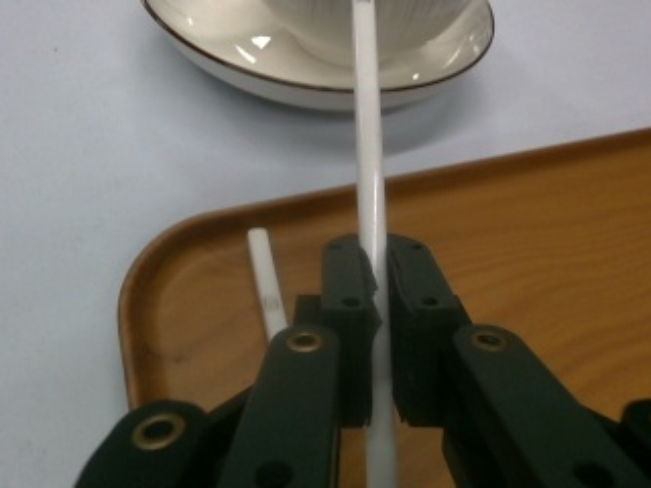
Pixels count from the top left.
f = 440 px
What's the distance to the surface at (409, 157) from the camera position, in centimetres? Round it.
roughly 21 cm
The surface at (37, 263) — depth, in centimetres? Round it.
roughly 15 cm
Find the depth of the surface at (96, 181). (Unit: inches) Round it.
roughly 7 in
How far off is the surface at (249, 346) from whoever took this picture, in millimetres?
roughly 139 mm
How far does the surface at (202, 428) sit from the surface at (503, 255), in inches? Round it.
roughly 6 in
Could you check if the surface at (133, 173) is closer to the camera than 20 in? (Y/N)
Y
